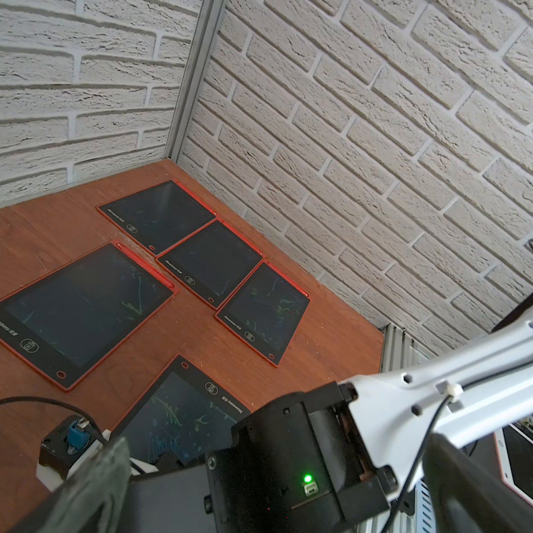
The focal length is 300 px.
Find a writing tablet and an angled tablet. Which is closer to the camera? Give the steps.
Writing tablet: pixel (61, 323), depth ≈ 40.1 cm
Angled tablet: pixel (162, 213), depth ≈ 62.3 cm
Comparison: 40.1 < 62.3
Closer to the camera: writing tablet
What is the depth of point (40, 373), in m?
0.354
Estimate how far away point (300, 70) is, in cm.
59.3
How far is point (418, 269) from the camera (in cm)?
67.8
